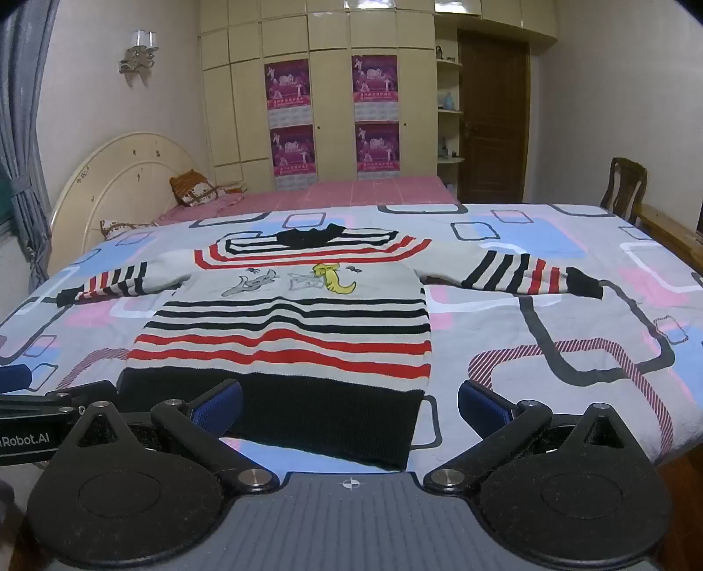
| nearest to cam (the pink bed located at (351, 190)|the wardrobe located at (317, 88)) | the pink bed |
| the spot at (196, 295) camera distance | 0.52 meters |
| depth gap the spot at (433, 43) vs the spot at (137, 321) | 1.63 meters |
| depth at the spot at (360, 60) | 2.20 meters |
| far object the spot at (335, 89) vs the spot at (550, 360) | the spot at (335, 89) |
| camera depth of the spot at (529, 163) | 3.05 meters |
